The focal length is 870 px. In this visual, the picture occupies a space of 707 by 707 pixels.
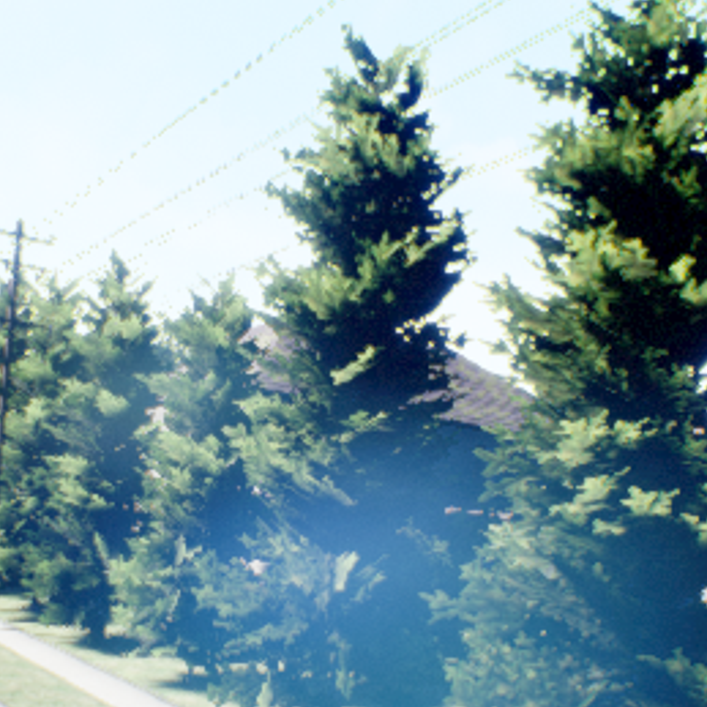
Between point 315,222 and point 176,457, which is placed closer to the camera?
point 315,222

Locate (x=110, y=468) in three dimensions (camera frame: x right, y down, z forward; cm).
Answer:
(-679, 321, 2336)

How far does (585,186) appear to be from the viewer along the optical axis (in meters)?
11.4

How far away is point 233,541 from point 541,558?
9651mm

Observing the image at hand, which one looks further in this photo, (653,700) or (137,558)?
(137,558)

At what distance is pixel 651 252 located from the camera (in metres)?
11.2

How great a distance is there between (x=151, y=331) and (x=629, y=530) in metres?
17.1

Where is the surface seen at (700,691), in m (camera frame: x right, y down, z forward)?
(3.69, 3.69, 9.57)

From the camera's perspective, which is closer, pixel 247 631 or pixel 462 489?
pixel 247 631

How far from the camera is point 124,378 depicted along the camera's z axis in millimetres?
23527

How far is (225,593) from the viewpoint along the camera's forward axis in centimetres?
1388

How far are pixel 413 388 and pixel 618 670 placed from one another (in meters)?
5.94

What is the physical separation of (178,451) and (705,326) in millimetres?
11292

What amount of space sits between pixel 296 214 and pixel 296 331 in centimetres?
208

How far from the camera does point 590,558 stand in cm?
1020

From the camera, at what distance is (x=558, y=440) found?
36.1 feet

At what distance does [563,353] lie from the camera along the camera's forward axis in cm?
1169

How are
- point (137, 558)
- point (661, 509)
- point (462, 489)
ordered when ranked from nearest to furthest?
point (661, 509) → point (137, 558) → point (462, 489)

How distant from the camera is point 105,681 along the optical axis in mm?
17212

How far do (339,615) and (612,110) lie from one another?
7751mm

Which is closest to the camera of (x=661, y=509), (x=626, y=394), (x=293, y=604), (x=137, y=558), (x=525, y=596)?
(x=661, y=509)

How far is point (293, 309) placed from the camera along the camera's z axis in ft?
49.8

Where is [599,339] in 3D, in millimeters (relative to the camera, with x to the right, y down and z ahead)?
(2831, -92, 10880)
